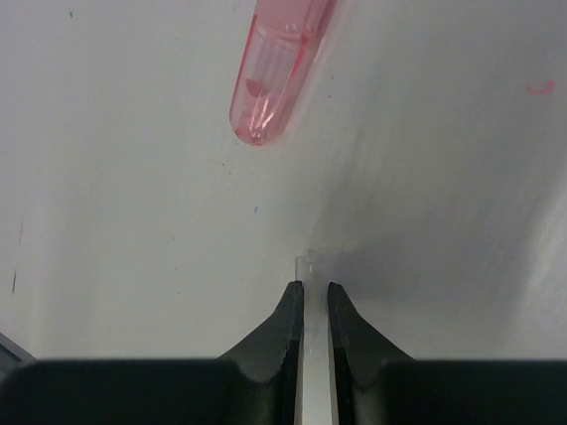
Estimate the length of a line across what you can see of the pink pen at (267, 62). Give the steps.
Real span ≈ 2.5 cm
Opposite edges: (243, 53), (306, 77)
Span in pixels = √((306 - 243)² + (77 - 53)²) = 67 px
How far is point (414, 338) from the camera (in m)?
0.144
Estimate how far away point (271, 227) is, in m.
0.159
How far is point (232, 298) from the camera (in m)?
0.173
